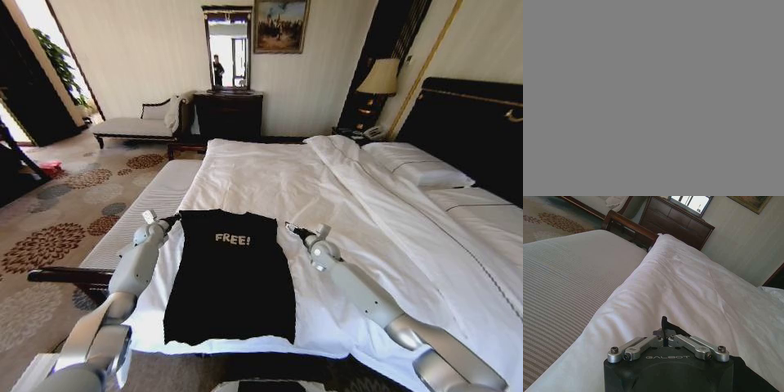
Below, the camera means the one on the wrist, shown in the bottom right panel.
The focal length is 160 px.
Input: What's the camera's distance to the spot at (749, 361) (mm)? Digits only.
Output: 347
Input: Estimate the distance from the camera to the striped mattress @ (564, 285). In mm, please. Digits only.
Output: 546
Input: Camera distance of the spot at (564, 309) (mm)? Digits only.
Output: 467
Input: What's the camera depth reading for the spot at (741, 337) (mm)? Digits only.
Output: 417
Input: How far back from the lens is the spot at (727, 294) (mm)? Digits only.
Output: 709
